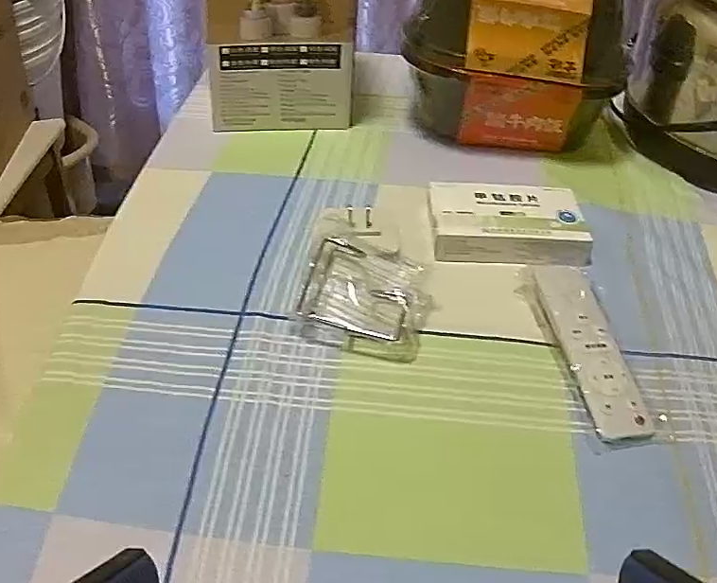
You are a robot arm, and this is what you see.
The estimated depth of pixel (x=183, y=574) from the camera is 33.1 centimeters.
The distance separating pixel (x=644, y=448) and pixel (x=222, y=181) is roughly 40.1 centimeters.
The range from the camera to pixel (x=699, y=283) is 52.4 centimeters.
